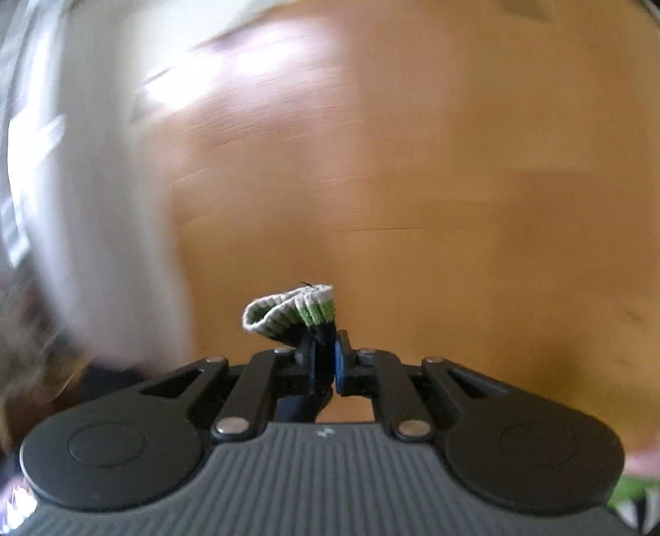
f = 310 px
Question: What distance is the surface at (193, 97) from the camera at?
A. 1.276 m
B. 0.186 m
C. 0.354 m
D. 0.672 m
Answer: C

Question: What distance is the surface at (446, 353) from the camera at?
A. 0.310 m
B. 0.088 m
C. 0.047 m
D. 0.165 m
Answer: A

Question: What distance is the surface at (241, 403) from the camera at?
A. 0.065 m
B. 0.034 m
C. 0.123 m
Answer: A

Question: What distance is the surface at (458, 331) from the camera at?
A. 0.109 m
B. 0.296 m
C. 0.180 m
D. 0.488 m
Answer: B

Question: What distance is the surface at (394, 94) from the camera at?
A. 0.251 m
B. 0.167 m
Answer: A

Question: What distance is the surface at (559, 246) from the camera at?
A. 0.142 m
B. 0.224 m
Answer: B

